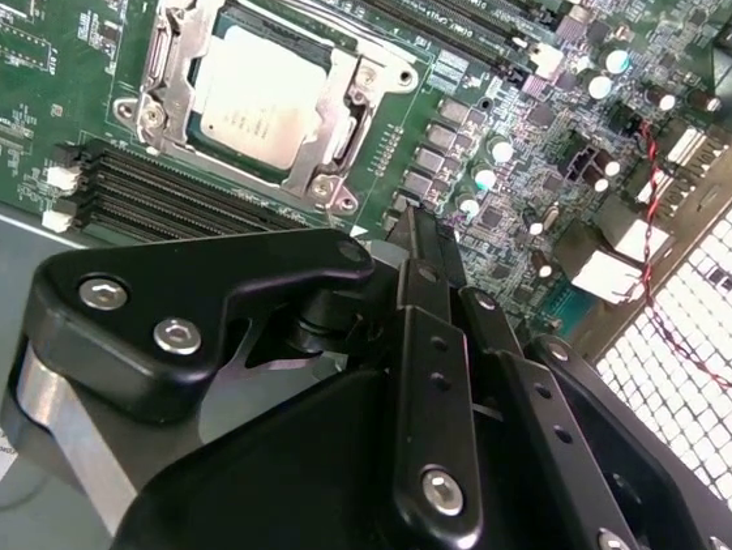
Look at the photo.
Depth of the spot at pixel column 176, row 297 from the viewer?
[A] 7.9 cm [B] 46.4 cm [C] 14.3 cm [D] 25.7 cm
[A] 7.9 cm
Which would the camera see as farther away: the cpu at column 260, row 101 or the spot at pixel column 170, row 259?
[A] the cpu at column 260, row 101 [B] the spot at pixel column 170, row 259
[A] the cpu at column 260, row 101
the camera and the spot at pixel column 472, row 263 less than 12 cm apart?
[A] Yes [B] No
[B] No
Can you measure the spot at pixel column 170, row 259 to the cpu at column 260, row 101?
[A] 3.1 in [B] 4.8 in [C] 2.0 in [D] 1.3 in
[B] 4.8 in
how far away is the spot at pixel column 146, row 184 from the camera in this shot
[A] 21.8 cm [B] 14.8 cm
[A] 21.8 cm
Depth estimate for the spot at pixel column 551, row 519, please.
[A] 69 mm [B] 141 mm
[A] 69 mm
